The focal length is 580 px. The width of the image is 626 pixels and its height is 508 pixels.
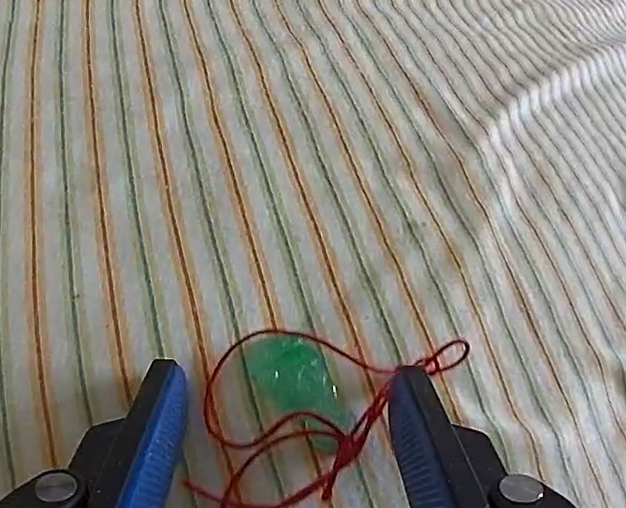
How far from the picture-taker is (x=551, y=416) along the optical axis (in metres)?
0.14

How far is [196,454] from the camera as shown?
117mm

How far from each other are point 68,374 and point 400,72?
6.15 inches

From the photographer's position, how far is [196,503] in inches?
4.36

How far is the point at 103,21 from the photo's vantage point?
0.18 meters

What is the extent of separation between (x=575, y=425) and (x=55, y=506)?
134 millimetres

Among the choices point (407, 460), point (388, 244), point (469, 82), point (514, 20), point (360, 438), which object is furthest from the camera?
point (514, 20)

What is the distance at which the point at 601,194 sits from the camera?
20.2cm

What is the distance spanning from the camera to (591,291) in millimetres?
173

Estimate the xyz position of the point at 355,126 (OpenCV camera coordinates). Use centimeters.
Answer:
(1.4, -4.1, 18.3)

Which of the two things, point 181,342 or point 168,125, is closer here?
point 181,342

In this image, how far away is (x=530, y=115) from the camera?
0.22 meters

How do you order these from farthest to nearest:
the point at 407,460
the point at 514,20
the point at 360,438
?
the point at 514,20, the point at 360,438, the point at 407,460

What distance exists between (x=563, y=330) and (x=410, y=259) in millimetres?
53

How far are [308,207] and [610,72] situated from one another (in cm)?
19.9

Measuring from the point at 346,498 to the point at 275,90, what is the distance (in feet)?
0.42

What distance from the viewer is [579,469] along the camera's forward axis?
0.454 feet

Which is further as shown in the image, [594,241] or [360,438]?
[594,241]

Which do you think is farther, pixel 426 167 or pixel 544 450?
pixel 426 167

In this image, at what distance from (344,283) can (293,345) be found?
0.02m

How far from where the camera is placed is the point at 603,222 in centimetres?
19.3

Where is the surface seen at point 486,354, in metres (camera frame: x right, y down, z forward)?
(0.047, 0.027, 0.149)

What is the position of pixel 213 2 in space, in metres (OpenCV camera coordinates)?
(-0.037, -0.096, 0.204)
